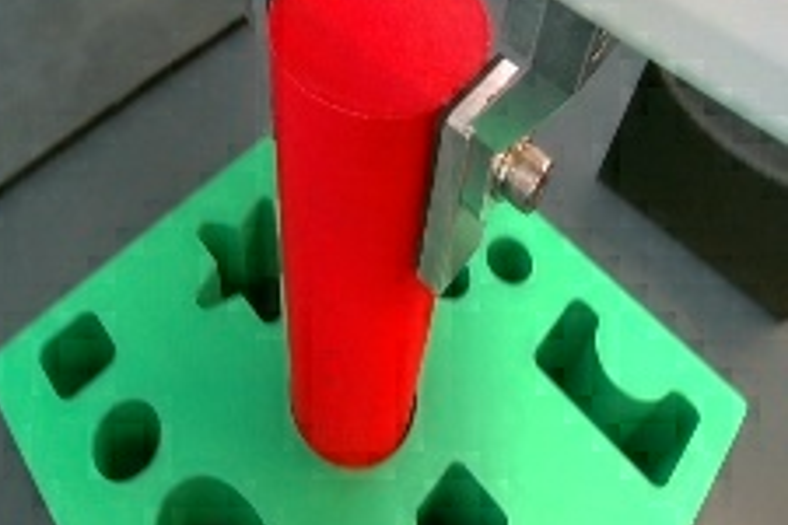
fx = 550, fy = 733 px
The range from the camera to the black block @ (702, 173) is 31.0 centimetres.
